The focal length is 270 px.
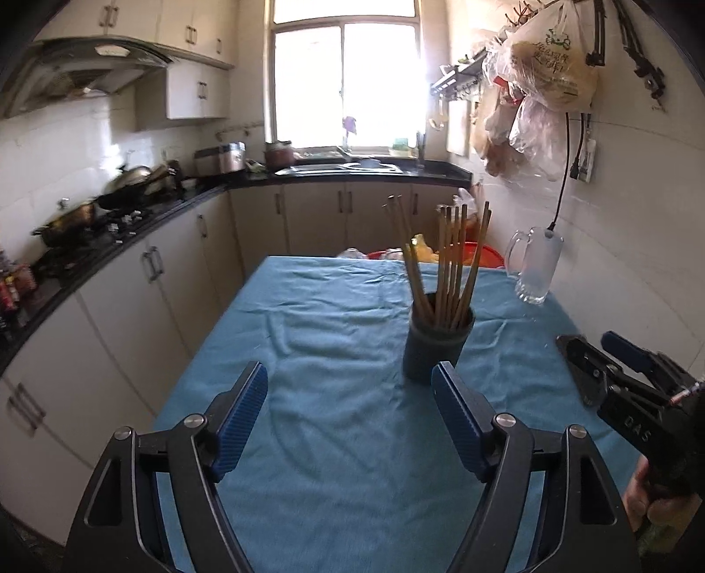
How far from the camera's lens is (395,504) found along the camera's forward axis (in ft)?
0.683

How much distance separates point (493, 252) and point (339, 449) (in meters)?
0.917

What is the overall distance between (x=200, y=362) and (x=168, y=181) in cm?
165.4

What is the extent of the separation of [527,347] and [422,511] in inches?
12.69

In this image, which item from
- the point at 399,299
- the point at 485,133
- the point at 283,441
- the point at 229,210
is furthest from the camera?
the point at 229,210

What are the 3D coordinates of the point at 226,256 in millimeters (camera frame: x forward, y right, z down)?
(1541, -766, -231)

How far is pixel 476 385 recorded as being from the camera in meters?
0.333

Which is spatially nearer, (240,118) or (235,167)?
(235,167)

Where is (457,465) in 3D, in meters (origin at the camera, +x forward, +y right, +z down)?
(0.240, 0.118, 0.190)

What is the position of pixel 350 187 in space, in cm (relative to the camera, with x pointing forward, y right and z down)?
(141.8, -0.4, -58.6)

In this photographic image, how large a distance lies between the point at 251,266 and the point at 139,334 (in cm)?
101.4

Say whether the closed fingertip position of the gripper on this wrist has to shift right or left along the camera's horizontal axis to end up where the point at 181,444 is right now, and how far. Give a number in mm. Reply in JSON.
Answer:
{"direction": "left", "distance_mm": 50}

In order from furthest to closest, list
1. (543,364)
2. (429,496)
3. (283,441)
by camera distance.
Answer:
(543,364), (283,441), (429,496)

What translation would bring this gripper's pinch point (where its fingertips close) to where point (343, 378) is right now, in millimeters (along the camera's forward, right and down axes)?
(220, -9, 79)

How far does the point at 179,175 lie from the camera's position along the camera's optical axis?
1.414m

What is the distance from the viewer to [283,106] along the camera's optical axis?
169.5 cm

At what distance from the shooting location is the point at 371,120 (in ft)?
5.663

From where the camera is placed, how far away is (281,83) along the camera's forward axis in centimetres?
158.4

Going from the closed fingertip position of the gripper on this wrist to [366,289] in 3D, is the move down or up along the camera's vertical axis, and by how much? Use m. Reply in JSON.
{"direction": "up", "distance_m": 0.044}

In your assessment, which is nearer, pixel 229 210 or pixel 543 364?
pixel 543 364

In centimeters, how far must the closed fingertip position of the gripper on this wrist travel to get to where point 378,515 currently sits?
19.5

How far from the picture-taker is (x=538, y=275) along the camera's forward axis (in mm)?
473

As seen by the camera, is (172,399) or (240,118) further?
(240,118)

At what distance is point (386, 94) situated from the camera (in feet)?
5.243

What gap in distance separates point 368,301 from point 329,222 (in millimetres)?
1137

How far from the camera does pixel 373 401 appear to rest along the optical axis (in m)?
0.321

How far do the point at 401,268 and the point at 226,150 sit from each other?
1377 mm
